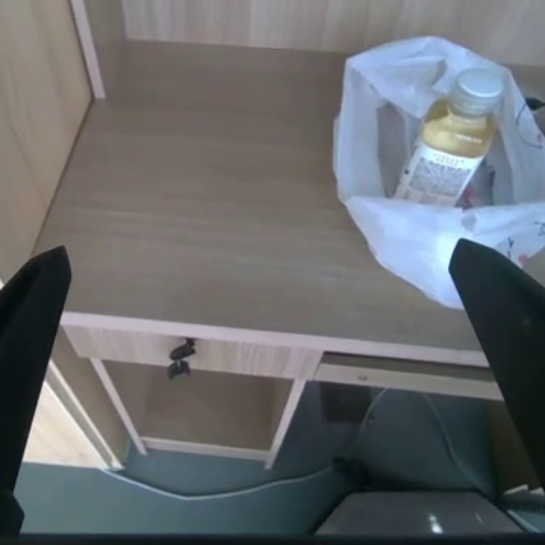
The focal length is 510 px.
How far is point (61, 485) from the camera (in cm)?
108.9
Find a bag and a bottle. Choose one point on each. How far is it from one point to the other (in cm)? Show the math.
Bag: at (409, 233), depth ≈ 44.8 cm
Bottle: at (459, 129), depth ≈ 43.9 cm
Offset across the image ≈ 9.9 cm
Depth offset = 44.8 - 43.9 = 0.9 cm
Straight-line distance = sqrt(offset across the image^2 + depth offset^2) = sqrt(9.9^2 + 0.9^2) = 9.9 cm
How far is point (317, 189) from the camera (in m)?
0.59
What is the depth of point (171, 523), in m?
1.06
